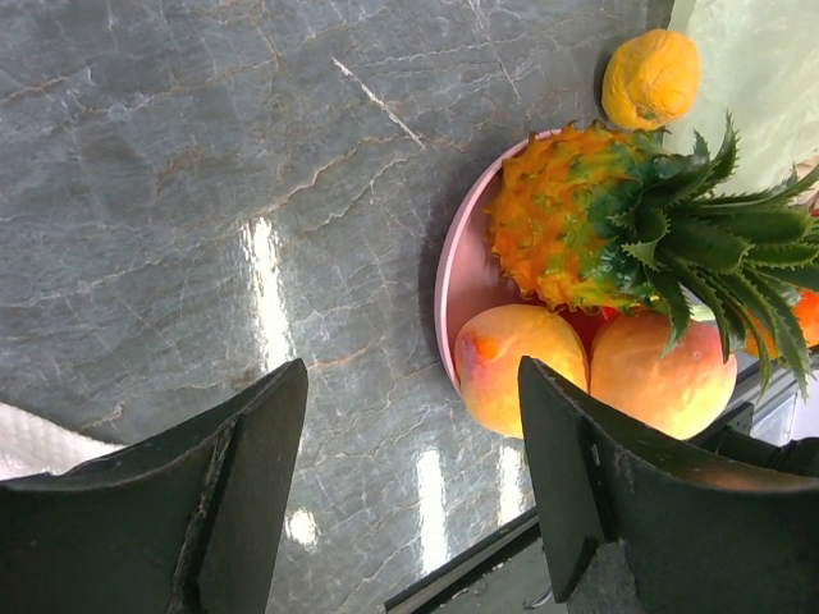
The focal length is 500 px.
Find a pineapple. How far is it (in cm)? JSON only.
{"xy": [607, 220], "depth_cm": 22.2}
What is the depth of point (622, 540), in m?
0.076
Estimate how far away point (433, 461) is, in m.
0.334
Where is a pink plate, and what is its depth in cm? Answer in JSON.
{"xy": [470, 287], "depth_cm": 31.3}
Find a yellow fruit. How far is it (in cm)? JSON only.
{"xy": [653, 70], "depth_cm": 32.1}
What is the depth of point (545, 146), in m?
0.258
